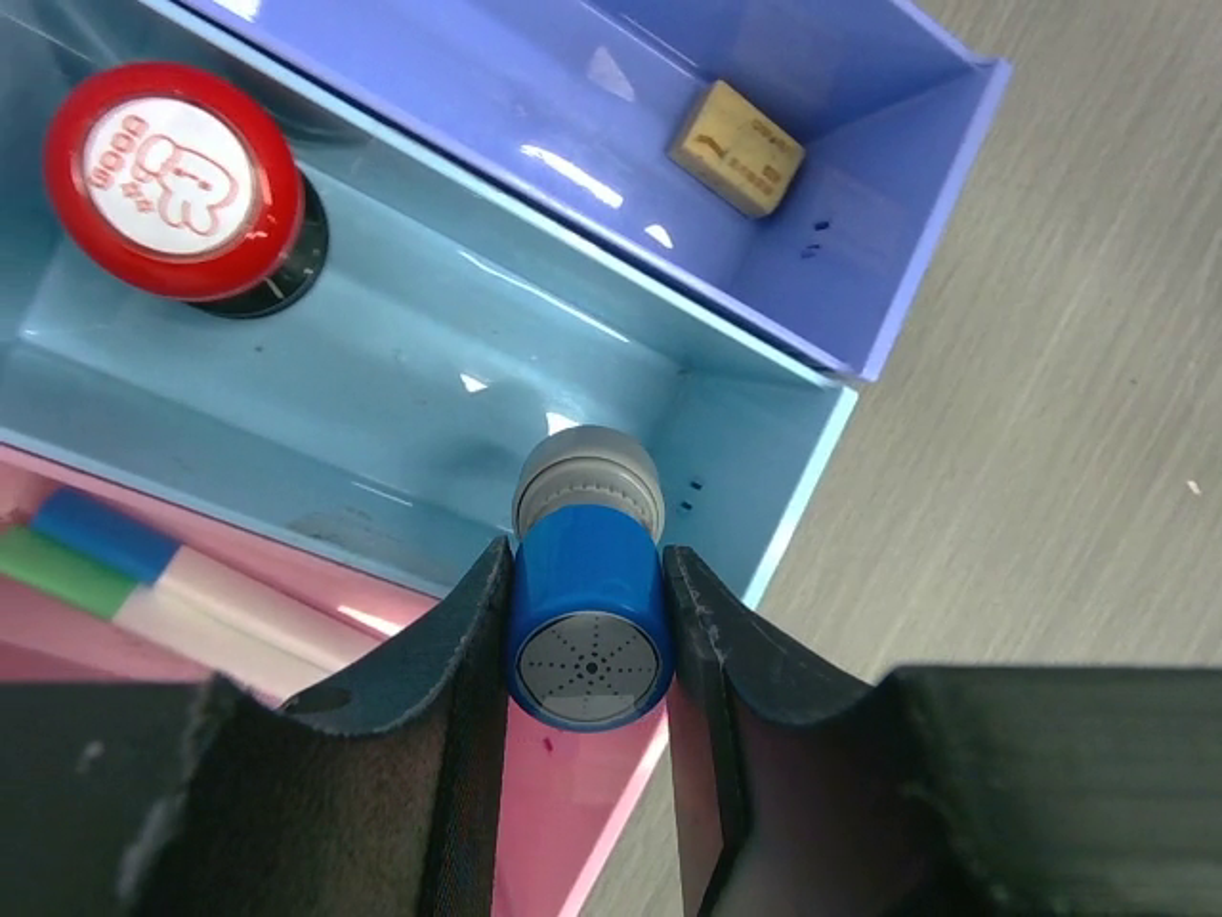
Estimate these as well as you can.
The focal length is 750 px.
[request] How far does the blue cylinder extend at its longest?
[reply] The physical length of the blue cylinder comes to roughly 3.8 centimetres.
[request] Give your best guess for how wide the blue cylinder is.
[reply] Side to side, the width of the blue cylinder is about 2.3 centimetres.
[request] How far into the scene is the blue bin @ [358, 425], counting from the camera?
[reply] Seen from the camera, the blue bin @ [358, 425] lies at a depth of 20.0 centimetres.
